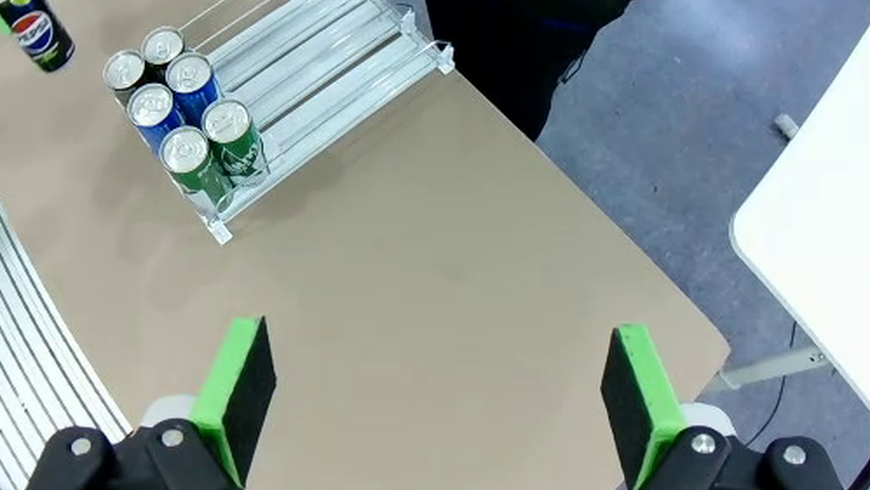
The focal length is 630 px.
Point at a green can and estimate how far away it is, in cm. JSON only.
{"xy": [229, 128], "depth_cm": 61.8}
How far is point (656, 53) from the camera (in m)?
1.966
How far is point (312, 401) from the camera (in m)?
0.646
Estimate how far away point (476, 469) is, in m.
0.626
